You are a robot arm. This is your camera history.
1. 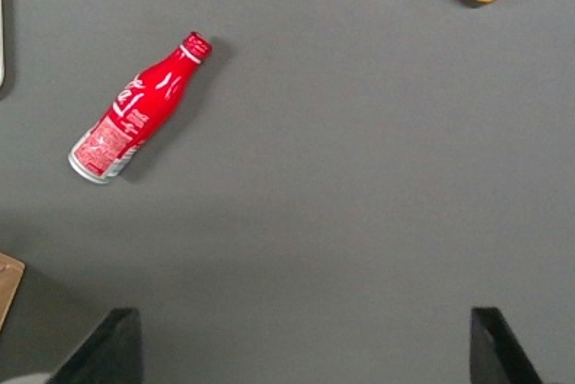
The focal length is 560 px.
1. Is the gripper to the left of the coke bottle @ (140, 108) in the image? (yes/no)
No
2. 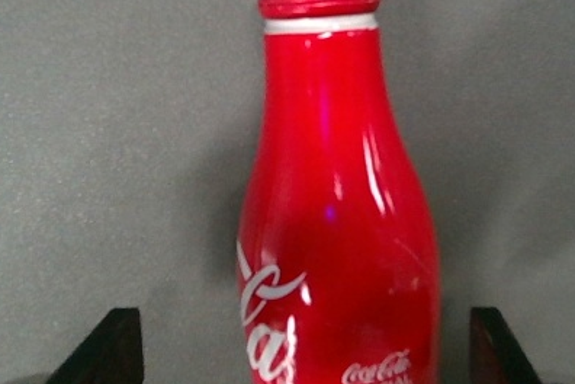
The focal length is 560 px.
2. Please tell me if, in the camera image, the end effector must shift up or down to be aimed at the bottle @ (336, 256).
Up
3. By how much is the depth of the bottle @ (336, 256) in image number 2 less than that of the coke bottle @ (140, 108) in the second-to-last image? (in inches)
17 inches
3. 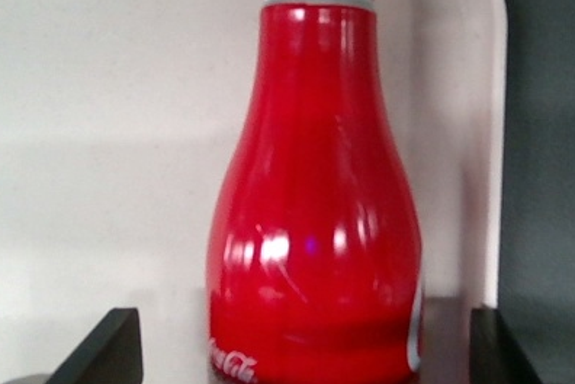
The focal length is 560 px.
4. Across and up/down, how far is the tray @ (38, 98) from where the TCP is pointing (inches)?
Left: 3 inches, up: 2 inches
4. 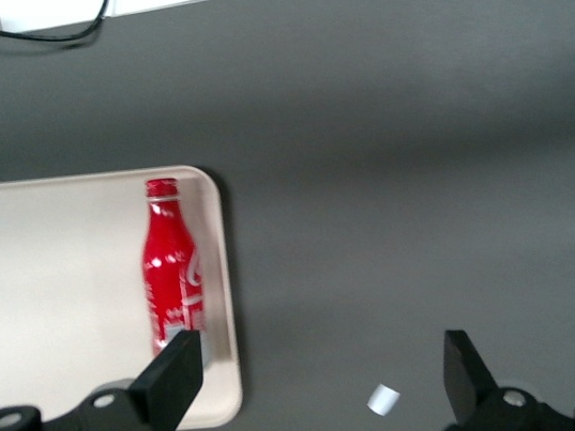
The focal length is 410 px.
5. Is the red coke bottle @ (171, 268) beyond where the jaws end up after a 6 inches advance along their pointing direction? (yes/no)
Yes
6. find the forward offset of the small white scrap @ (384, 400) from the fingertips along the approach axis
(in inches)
10 inches
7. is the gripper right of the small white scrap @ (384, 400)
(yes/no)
No
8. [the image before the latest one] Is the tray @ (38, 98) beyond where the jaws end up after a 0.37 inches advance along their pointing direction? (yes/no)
Yes
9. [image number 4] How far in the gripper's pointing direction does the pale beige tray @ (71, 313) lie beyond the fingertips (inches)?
10 inches
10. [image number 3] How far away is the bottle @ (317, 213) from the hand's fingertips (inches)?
2 inches
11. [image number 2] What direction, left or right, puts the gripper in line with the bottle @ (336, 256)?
Right
